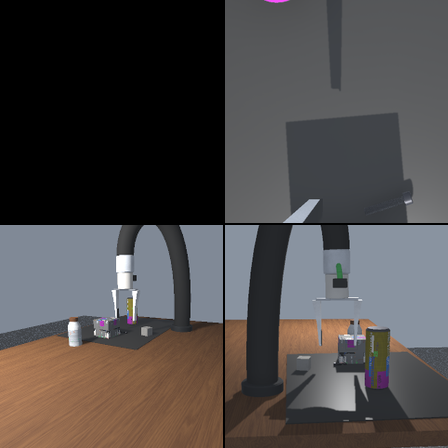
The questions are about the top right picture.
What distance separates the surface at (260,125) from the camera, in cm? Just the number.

22.5

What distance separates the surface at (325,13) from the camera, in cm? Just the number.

21.9

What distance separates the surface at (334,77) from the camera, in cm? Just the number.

21.5

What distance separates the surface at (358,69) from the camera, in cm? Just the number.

21.2

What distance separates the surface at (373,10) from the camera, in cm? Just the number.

21.2

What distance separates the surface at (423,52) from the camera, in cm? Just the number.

20.3

